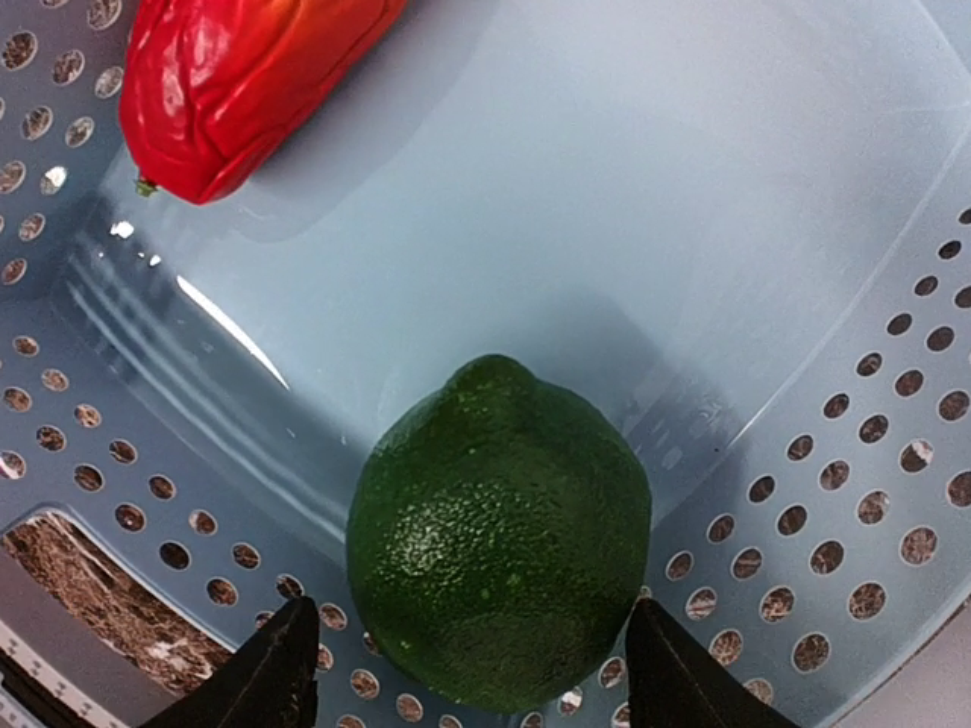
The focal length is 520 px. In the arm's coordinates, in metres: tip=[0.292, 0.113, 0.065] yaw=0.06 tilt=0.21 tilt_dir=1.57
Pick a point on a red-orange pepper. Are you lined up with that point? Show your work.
Red-orange pepper: at (223, 75)
Going straight down, the gripper lands at: (473, 628)
Offset right in the picture ≈ -0.045 m
Offset up in the picture ≈ 0.106 m
Picture right, in the arm's axes = (cos(yaw), sin(yaw)) = (cos(0.06), sin(0.06)) = (0.998, 0.060)
Picture up, in the arm's axes = (-sin(yaw), cos(yaw)) = (-0.060, 0.998)
Move = offset right · picture right + offset up · picture up = -0.045 · (0.998, 0.060) + 0.106 · (-0.060, 0.998) = (-0.051, 0.103) m
Goal = tip + move = (0.292, 0.113) + (-0.051, 0.103) = (0.241, 0.216) m
Length of the move = √((-0.051)² + 0.103²) = 0.115 m
Lined up (within 0.02 m)? 0.115 ≥ 0.02, so no
